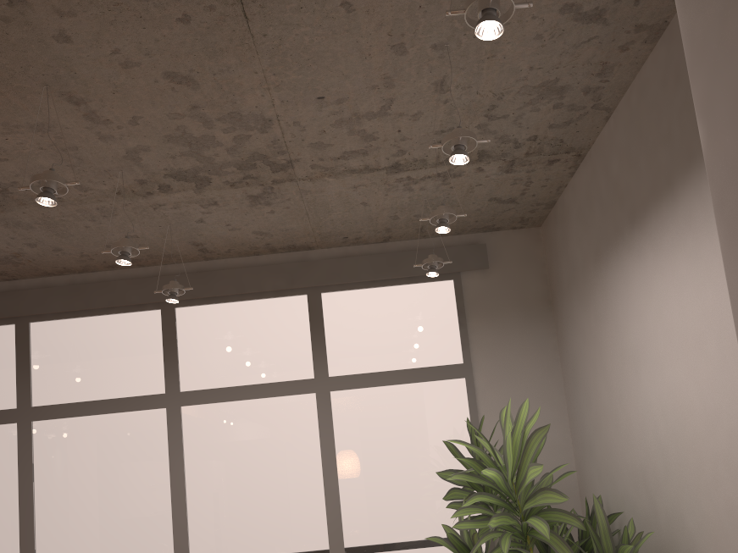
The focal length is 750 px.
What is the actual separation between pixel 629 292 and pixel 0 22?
9.28 feet

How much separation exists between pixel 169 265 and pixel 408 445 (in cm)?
209

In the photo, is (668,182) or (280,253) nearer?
(668,182)

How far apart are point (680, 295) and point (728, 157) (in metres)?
2.07

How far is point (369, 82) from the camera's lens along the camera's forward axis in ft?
10.3

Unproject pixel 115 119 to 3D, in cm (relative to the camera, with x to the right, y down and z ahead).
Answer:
(-107, -66, 324)

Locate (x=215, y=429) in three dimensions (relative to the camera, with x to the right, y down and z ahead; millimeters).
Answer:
(-1036, 1034, 4973)

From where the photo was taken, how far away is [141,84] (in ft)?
9.81

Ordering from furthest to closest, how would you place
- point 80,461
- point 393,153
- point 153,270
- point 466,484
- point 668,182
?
point 153,270, point 80,461, point 466,484, point 393,153, point 668,182

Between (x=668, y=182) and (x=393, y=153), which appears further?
(x=393, y=153)

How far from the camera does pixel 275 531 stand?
4795mm

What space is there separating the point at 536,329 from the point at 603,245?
4.21 ft

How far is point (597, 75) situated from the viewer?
329cm

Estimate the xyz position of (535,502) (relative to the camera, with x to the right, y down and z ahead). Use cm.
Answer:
(73, 98, 318)

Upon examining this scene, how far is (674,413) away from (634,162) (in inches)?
44.6

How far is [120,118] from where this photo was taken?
3.23 m

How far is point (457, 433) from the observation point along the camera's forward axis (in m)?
4.93

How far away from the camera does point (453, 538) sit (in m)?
3.90

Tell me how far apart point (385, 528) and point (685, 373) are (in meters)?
2.47

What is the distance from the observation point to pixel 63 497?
488 cm

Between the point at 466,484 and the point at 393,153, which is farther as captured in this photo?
the point at 466,484

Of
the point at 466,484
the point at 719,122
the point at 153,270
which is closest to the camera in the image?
the point at 719,122

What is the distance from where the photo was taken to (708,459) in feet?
9.33
